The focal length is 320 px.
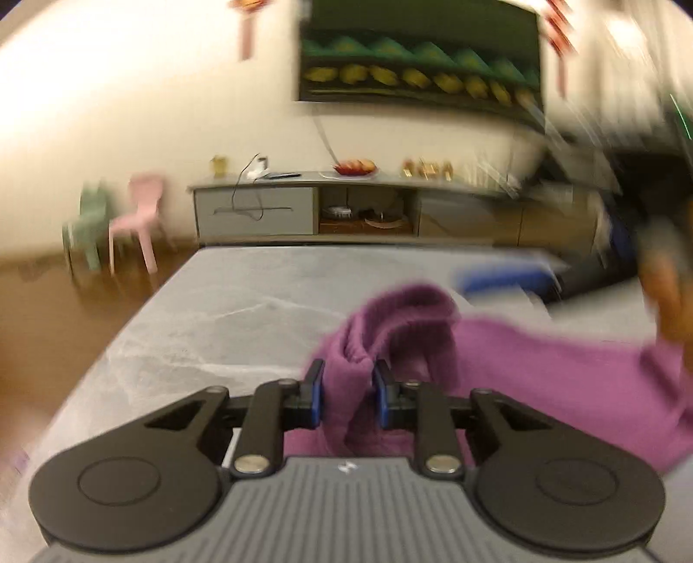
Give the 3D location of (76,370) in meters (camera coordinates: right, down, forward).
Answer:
(-1.053, 0.296, 0.884)

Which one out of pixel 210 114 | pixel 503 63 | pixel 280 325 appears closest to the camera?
pixel 280 325

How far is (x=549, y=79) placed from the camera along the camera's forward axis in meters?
1.455

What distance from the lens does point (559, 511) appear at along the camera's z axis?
0.137 ft

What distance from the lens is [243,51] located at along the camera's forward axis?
1.446 metres

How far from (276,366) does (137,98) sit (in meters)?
2.312

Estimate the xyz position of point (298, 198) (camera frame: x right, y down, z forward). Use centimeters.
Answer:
(-24.9, -46.6, 152.6)

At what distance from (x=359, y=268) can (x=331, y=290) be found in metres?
0.069

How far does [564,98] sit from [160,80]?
2.654 meters

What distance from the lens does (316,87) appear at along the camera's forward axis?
1491 mm

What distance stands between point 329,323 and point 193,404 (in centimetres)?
22.0

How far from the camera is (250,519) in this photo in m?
0.048

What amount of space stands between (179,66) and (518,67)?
2077mm

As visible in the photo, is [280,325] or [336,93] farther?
[336,93]

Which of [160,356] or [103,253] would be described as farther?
[103,253]

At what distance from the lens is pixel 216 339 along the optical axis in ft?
0.901

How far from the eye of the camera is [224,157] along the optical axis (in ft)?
5.798

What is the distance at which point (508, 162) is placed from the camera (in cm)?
176.0

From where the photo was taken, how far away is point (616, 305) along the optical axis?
1.121 feet

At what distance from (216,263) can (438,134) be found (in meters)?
1.716

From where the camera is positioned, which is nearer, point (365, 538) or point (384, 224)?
point (365, 538)

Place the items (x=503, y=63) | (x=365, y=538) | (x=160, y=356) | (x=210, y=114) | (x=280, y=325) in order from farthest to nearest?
(x=210, y=114) > (x=503, y=63) > (x=280, y=325) > (x=160, y=356) > (x=365, y=538)

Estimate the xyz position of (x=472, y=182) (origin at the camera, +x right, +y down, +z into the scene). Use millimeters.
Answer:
(701, -631, 1669)
